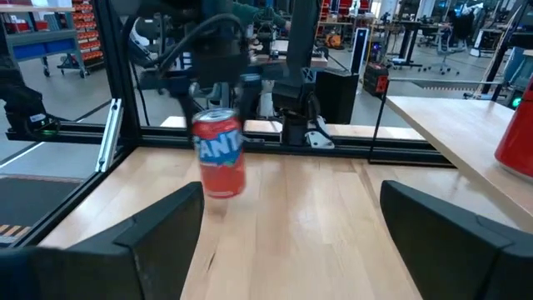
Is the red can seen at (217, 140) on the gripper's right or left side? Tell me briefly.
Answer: Relative to the end effector, the red can seen at (217, 140) falls on the left.
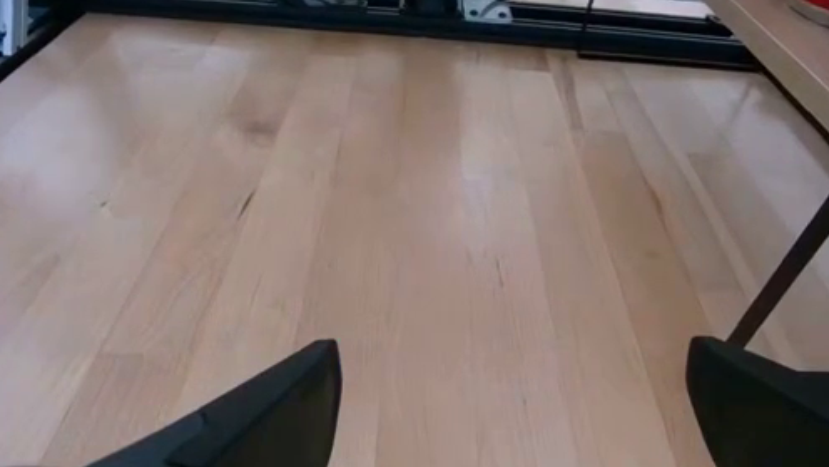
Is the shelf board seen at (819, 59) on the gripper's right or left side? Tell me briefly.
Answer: Relative to the end effector, the shelf board seen at (819, 59) falls on the right.
